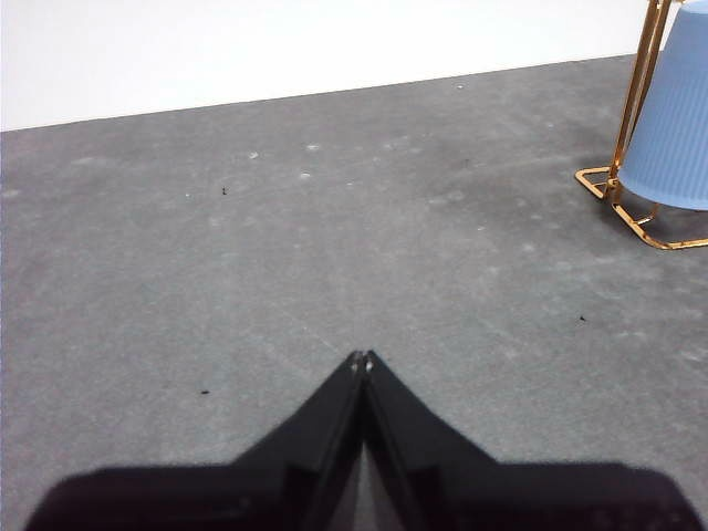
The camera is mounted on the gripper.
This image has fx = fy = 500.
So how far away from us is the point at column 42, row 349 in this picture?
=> 12.1 inches
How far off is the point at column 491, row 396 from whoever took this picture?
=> 10.1 inches
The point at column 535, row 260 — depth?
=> 13.7 inches
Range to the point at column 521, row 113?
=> 22.7 inches
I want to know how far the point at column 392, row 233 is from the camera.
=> 15.3 inches
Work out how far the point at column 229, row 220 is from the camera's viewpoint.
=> 16.5 inches
